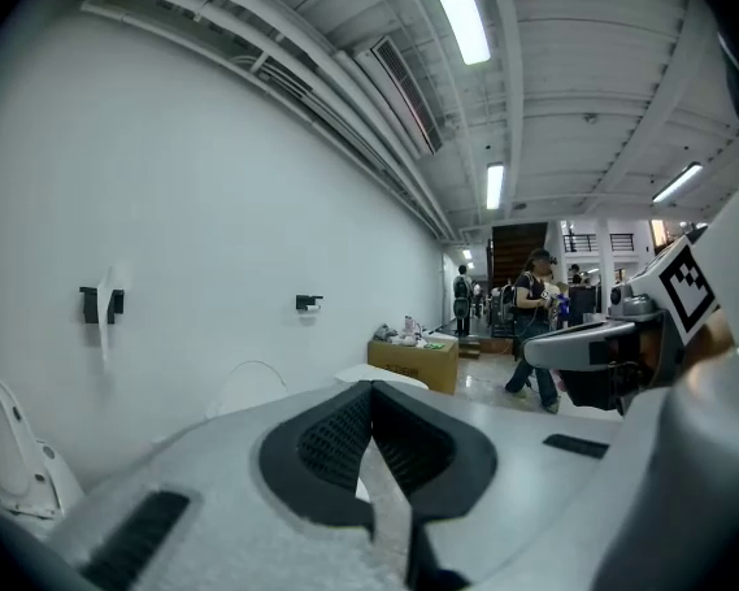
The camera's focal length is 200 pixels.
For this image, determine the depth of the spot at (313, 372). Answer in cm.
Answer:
~141.2 centimetres
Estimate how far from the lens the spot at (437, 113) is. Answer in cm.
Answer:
~147.9 centimetres
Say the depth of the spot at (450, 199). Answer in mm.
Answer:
~3187 millimetres
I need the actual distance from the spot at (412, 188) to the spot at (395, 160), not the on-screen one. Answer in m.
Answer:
~0.571 metres
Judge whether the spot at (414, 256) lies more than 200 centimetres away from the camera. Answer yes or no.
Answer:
Yes
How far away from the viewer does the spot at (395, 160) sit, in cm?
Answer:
~186.1 centimetres
